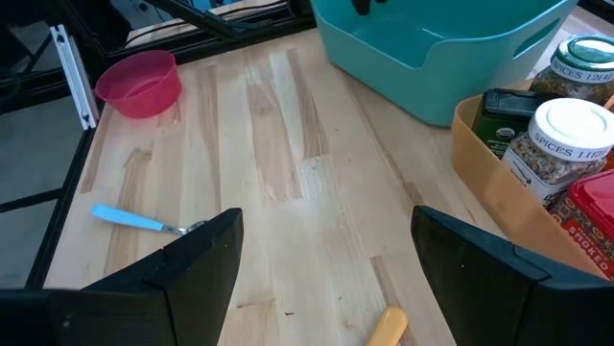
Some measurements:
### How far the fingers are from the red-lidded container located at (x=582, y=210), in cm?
18.0 centimeters

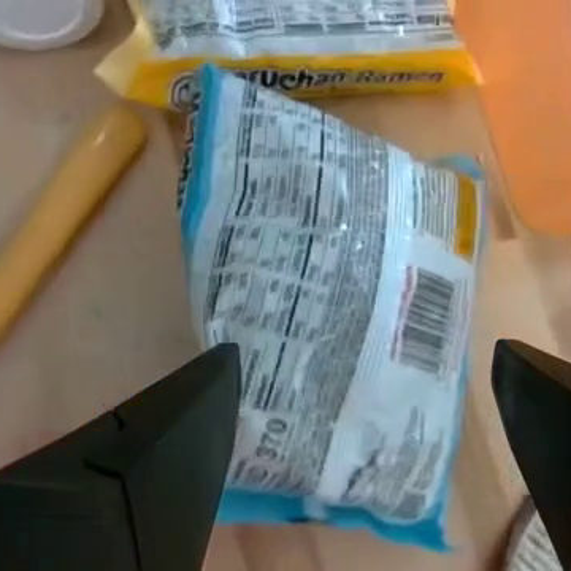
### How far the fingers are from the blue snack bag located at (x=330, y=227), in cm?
5.1 centimeters

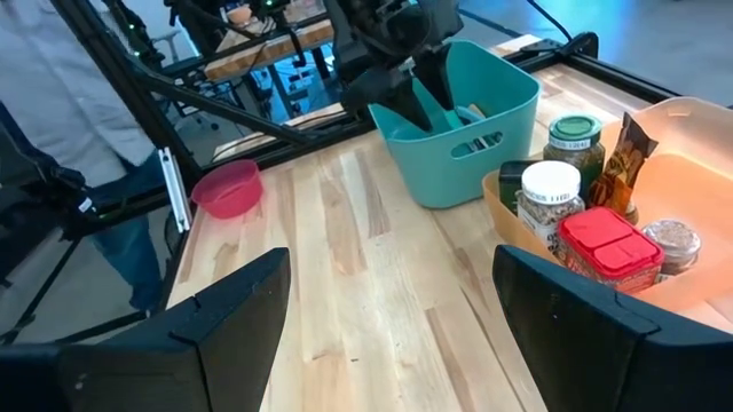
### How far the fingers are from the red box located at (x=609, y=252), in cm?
23.4 centimeters

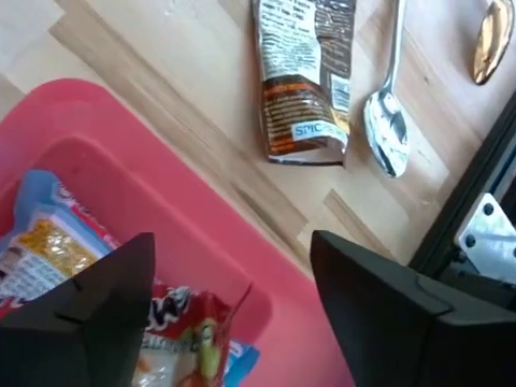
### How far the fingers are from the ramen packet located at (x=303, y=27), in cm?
17.3 centimeters

